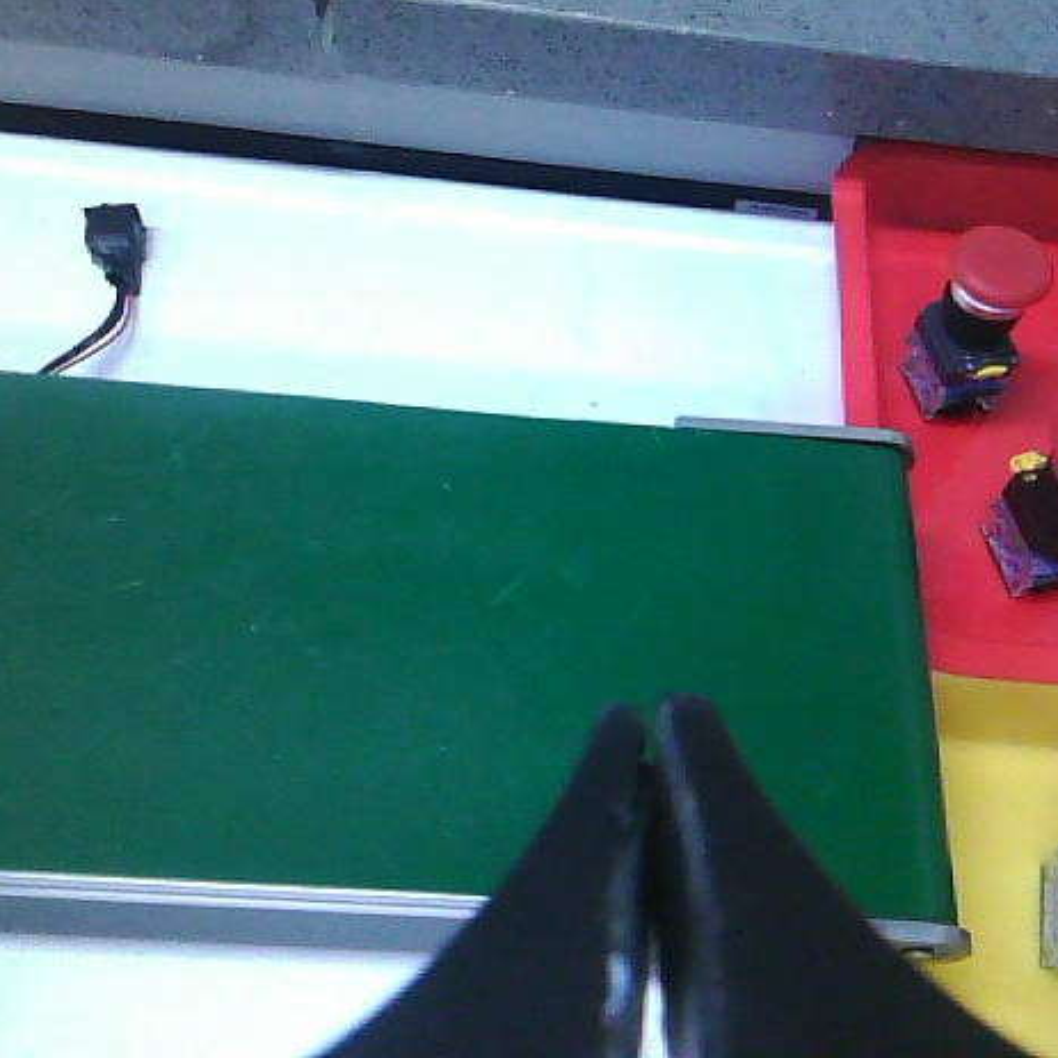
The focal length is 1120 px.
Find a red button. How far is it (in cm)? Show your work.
Position in the image: (999, 263)
Endpoints: (951, 268), (1052, 268)
Span in pixels = 1052 - 951 = 101 px
Real span ≈ 3.5 cm
Depth = focal length * real span / span in pixels = 1120 * 3.5 / 101 = 38.8 cm
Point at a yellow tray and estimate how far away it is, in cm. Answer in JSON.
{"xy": [1050, 762], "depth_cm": 38.0}
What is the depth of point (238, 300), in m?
0.460
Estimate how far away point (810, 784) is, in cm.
30.2
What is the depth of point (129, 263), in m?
0.456
